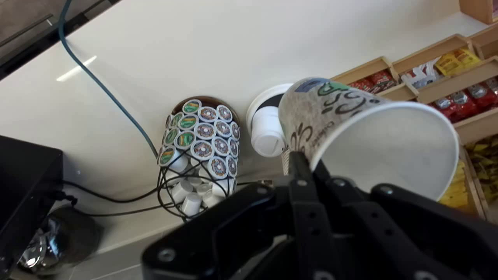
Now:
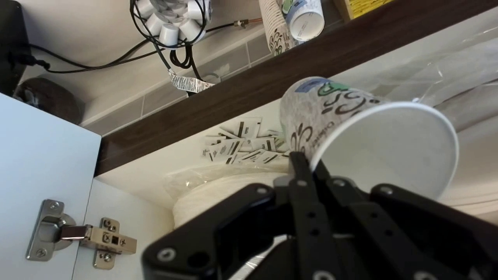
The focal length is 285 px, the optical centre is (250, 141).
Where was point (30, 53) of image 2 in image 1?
[61, 189]
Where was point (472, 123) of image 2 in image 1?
out of view
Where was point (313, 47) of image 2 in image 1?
out of view
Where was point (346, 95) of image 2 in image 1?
moved
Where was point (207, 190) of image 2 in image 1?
out of view
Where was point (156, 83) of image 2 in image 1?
[176, 221]
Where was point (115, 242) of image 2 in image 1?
out of view
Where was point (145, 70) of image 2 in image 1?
hidden
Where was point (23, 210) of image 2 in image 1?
out of view
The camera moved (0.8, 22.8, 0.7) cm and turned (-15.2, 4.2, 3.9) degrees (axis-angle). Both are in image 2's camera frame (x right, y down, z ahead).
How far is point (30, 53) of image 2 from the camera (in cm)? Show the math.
Match in image 1: (61, 189)
Lens distortion: small
With the camera's turn undone = (61, 189) rotated by (15.2, -4.2, -3.9) degrees = (34, 127)
Shift in y = 127 − 53 = 74 px
Pixels from centre = 127 − 141 = -14 px
Depth = (focal length × move down − pixels from centre × move ahead) / shift = (285 × 22.8 − (-14) × 0.7) / 74 = (6498 − (-9.8)) / 74 = 6507.8 / 74 = 87.9 cm
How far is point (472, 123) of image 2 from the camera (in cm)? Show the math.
Match in image 1: out of view, so can't triangulate
Depth by eye ≈ 20.9 cm
